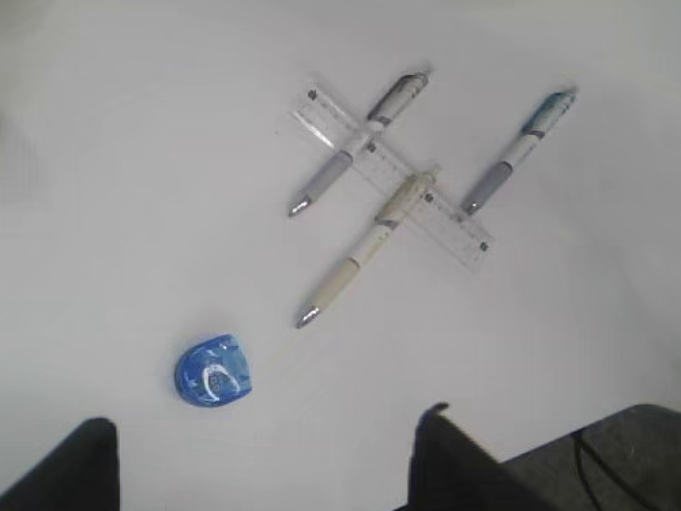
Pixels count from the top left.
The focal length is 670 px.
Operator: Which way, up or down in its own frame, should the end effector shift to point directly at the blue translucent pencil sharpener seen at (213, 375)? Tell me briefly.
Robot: Move down.
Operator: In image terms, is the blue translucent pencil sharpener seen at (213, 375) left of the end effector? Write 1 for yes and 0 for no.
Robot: 1
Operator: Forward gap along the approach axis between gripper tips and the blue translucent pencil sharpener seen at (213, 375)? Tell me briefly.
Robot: Close to 22 cm.
